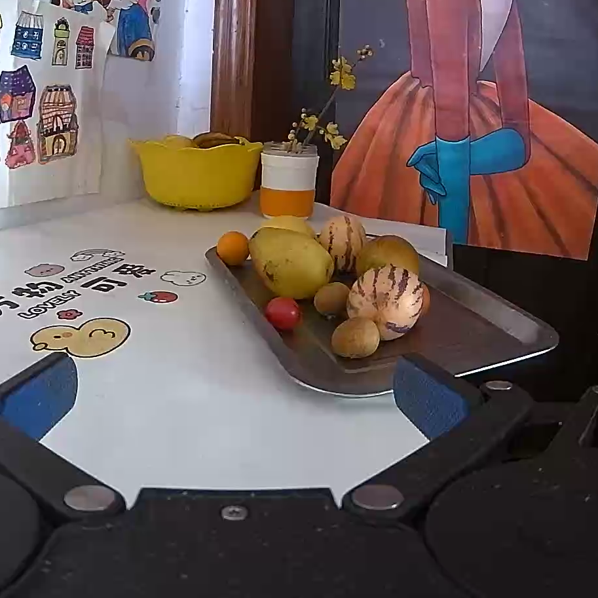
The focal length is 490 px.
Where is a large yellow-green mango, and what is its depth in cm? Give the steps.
Pixel: (290, 262)
Edges: (250, 257), (332, 272)
Apparent span = √((332 - 250)² + (272 - 257)²) = 83 px
True span ≈ 6.7 cm
Distance from the camera = focal length × true span / apparent span = 490 × 6.7 / 83 = 39.6 cm
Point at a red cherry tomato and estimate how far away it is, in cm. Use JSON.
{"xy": [282, 313], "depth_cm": 33.4}
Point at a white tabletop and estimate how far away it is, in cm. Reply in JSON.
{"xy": [204, 403], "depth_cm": 24.8}
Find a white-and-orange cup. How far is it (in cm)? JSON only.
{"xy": [289, 181], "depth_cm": 67.5}
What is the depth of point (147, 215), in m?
0.685
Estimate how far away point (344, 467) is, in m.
0.198
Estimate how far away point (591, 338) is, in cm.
88.0
